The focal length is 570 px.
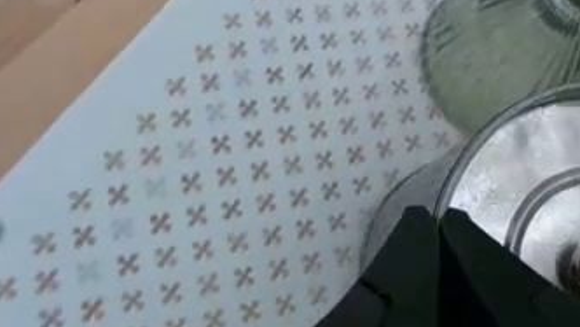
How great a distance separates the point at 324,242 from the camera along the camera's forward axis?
0.642 feet

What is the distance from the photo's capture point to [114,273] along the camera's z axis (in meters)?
0.19

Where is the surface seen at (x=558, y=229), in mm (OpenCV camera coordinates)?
(58, 15, 116)

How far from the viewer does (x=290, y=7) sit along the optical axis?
0.22m

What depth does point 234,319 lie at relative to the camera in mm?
187

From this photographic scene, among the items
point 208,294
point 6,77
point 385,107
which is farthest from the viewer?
point 6,77

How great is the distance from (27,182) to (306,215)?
0.09 m

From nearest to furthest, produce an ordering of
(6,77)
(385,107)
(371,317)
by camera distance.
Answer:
(371,317) < (385,107) < (6,77)

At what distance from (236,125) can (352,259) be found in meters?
0.06

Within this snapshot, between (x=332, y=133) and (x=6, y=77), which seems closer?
(x=332, y=133)

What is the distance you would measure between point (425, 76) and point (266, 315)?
0.10m

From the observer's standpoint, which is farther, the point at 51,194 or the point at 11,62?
the point at 11,62

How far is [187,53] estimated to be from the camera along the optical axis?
208 mm

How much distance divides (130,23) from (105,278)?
0.23 metres

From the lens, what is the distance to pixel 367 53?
215 millimetres

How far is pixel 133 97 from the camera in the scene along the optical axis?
0.20 meters

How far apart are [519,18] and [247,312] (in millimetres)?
131

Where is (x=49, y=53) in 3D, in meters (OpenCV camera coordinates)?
(-0.142, -0.067, 0.367)

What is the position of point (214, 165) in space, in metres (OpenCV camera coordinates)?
(-0.025, 0.000, 0.199)

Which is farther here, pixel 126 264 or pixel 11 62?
pixel 11 62

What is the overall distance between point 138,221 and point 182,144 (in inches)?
1.12

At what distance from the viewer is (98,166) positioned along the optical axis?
195 millimetres

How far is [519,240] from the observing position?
116 mm
